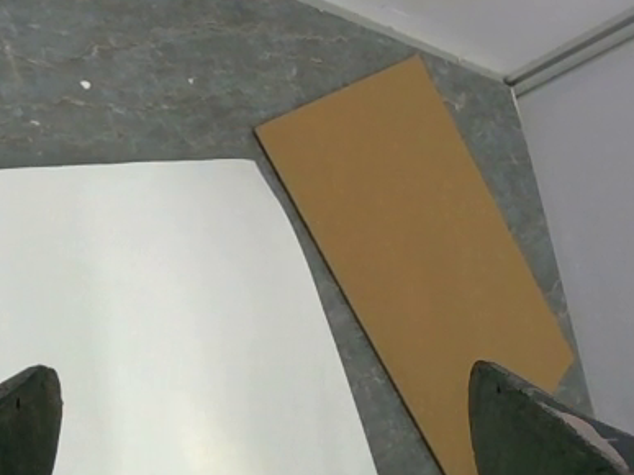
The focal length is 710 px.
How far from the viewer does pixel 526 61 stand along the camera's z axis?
3.225 ft

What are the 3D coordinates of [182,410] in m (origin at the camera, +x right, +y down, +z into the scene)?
(-0.092, 0.118, 0.472)

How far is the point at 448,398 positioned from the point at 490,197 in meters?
0.274

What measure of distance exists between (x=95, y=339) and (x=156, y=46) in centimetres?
24.8

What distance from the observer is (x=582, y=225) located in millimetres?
940

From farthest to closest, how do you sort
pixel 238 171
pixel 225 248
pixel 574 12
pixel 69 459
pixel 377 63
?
pixel 574 12 > pixel 377 63 > pixel 238 171 > pixel 225 248 > pixel 69 459

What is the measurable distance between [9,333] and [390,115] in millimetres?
472

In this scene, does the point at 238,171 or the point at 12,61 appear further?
the point at 238,171

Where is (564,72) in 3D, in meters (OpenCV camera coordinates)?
(0.325, -0.216, 0.977)

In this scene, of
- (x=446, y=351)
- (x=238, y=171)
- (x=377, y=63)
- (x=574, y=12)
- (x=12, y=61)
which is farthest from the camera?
(x=574, y=12)

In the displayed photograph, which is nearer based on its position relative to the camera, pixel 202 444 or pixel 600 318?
pixel 202 444

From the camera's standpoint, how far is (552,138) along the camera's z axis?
983 mm

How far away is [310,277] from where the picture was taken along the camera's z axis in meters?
0.595

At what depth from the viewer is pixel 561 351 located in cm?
85.1

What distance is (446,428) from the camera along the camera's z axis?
65.9cm

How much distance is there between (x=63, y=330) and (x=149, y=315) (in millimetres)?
64

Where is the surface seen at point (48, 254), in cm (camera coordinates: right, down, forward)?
(-17.0, 1.1, 43.7)

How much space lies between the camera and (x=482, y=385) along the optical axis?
13.8 centimetres

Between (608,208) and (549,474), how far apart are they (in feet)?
2.899

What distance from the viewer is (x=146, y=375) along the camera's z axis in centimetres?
46.1

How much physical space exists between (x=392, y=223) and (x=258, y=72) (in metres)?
0.192

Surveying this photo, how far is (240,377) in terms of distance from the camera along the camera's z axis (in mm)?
515

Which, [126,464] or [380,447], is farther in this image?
[380,447]
